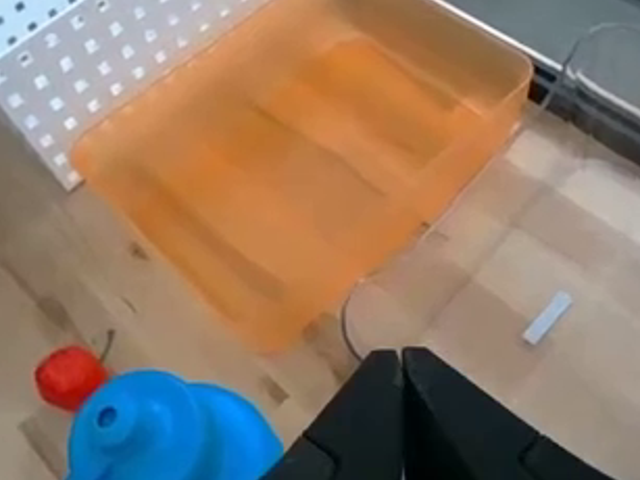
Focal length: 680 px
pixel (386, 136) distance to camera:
50 cm
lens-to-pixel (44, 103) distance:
45 cm
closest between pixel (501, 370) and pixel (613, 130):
pixel (501, 370)
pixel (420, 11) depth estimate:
49 cm
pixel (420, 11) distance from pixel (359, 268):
20 cm
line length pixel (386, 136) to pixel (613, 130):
16 cm
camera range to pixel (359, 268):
44 cm
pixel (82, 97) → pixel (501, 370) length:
33 cm
